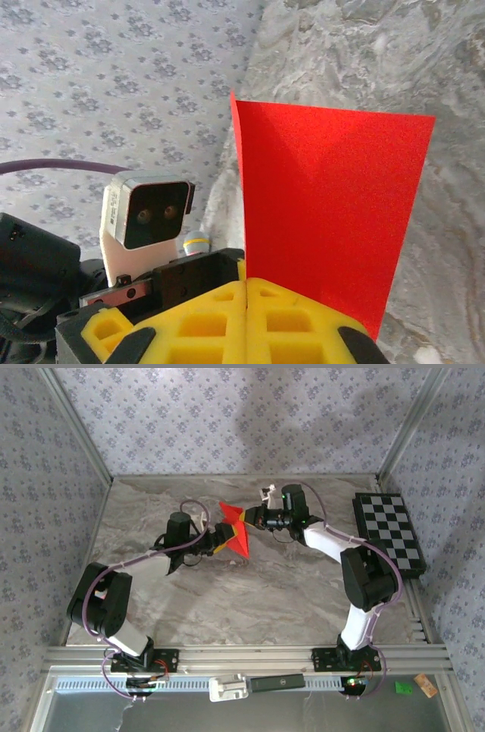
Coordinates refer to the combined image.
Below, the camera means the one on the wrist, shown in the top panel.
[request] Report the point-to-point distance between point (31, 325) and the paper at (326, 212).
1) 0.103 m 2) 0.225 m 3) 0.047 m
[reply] 2)
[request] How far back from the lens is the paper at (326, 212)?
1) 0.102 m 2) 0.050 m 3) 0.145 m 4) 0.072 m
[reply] 1)
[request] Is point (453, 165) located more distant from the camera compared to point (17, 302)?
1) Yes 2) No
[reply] 1)
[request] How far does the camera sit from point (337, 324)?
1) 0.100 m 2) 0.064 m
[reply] 2)
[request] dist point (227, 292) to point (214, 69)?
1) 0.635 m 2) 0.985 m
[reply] 1)
